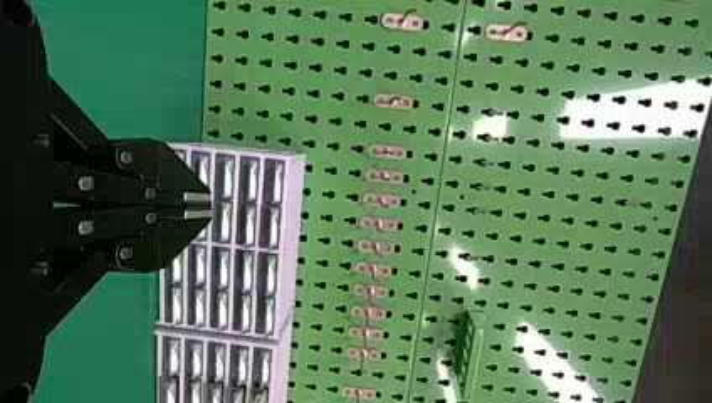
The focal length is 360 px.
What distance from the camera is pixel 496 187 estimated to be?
2.467 ft

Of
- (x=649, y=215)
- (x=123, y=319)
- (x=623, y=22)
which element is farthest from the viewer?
(x=649, y=215)

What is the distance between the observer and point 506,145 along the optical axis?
720mm

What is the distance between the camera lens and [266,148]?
29.23 inches

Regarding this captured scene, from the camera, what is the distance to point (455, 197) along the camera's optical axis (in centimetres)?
74.3

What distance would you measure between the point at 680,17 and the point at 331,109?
0.674 meters

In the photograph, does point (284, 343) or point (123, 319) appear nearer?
point (123, 319)

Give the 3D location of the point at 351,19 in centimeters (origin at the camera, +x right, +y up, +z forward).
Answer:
(-0.6, 36.7, 71.7)

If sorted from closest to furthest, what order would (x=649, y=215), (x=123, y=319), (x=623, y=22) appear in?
(x=123, y=319) → (x=623, y=22) → (x=649, y=215)

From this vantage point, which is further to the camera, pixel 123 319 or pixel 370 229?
pixel 370 229

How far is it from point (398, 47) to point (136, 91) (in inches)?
18.70

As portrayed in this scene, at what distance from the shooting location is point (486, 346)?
2.608 ft

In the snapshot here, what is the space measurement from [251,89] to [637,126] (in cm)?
78.2

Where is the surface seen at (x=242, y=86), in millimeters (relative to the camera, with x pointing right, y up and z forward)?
(-231, 242, 742)

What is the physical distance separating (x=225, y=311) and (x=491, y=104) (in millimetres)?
631

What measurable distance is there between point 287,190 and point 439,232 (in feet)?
1.096

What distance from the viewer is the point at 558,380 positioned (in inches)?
31.41

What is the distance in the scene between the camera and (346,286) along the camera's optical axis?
2.647 feet

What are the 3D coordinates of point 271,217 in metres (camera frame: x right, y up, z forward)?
(-0.140, -0.023, 0.608)

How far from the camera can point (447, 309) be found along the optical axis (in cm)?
78.4

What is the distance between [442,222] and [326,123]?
0.313 metres

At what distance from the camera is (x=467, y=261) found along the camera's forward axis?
0.764 metres

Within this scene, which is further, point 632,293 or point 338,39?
point 632,293
